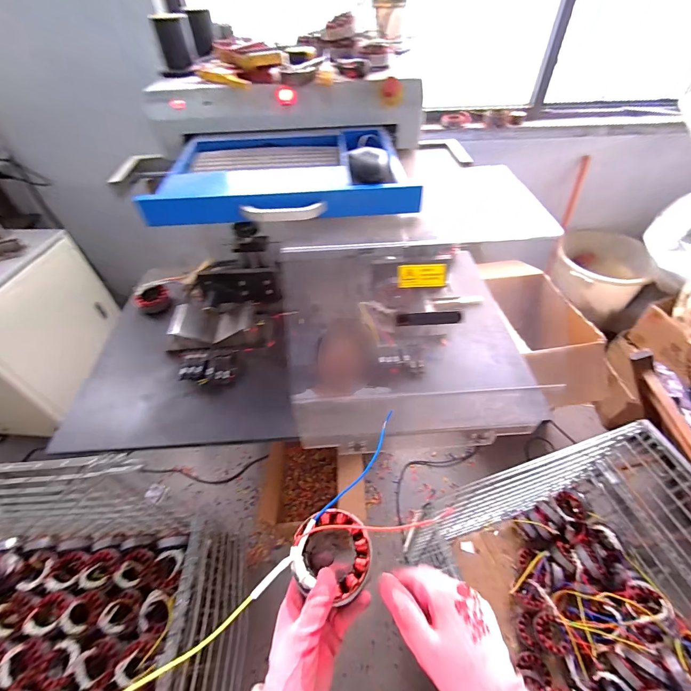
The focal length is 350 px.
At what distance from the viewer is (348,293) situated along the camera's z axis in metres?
0.918

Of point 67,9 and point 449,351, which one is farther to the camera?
point 67,9

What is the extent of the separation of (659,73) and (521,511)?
6.020ft

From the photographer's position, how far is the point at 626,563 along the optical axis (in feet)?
3.029

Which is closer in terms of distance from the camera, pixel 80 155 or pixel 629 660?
pixel 629 660

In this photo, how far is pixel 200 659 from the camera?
30.43 inches

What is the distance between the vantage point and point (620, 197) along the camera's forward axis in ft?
4.922

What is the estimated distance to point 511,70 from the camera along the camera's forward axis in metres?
1.408

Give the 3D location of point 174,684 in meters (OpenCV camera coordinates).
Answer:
(-0.346, 0.686, 0.704)

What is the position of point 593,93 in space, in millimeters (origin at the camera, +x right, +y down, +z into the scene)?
(1187, -1207, 1665)

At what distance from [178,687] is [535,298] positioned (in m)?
1.490

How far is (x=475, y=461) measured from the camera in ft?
4.539

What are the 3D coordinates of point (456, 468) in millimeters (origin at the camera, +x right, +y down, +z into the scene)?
(446, 498, 1405)

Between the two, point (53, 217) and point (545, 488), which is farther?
point (53, 217)

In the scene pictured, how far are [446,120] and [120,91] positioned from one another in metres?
1.434

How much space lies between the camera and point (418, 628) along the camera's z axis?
29.7 cm

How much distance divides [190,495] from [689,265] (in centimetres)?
207.7

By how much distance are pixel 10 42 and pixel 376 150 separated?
1.727m

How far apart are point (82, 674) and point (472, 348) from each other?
3.690 ft

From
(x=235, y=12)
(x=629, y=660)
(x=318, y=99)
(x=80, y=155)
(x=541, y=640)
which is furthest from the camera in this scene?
(x=80, y=155)

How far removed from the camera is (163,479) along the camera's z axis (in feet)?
4.624

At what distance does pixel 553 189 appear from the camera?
141.5 centimetres

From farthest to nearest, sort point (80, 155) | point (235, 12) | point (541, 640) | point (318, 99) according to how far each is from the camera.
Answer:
point (80, 155)
point (235, 12)
point (541, 640)
point (318, 99)
